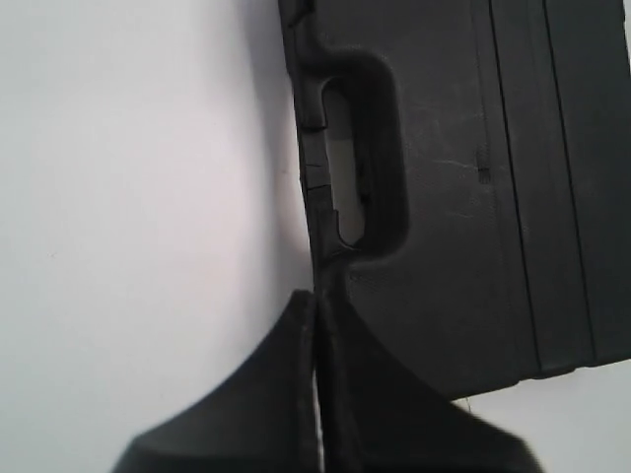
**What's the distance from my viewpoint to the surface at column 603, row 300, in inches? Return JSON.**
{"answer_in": 11.1}

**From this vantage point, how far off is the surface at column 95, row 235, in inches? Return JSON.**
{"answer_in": 10.8}

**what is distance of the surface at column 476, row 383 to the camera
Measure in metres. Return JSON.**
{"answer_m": 0.260}

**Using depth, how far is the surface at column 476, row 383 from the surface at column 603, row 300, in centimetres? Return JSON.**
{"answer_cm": 9.3}

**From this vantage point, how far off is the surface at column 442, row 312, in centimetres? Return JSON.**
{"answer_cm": 25.8}

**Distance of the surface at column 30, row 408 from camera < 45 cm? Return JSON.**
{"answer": true}

